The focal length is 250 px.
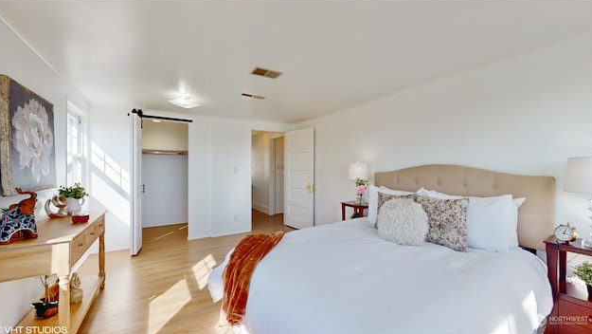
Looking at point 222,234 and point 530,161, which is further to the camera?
point 222,234

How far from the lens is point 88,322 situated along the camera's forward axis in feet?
7.00

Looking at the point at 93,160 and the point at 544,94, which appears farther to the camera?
the point at 93,160

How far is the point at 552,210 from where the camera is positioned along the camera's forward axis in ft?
6.72

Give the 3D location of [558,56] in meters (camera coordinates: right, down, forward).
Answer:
(2.17, -0.91, 2.06)

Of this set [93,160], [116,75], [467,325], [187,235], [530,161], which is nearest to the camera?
[467,325]

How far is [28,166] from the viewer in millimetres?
1901

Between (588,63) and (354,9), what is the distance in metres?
1.92

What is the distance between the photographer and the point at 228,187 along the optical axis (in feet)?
16.3

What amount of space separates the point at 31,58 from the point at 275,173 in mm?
5523

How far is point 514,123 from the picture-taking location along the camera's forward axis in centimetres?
230

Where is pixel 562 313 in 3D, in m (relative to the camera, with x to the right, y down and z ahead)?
(1.81, 1.00, 1.71)

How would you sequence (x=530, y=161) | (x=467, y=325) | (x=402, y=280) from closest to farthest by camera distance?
1. (x=467, y=325)
2. (x=402, y=280)
3. (x=530, y=161)

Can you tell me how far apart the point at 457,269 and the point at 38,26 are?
10.8ft

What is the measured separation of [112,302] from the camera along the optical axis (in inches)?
96.6

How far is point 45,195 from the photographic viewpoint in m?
2.27

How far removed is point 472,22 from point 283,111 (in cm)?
302

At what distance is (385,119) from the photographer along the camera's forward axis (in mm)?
3534

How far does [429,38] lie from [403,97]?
1.38 metres

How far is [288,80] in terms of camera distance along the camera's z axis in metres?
2.84

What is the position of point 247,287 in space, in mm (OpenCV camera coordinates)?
(-315, 784, 1618)

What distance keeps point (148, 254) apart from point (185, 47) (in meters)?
3.16

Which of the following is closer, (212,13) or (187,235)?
(212,13)
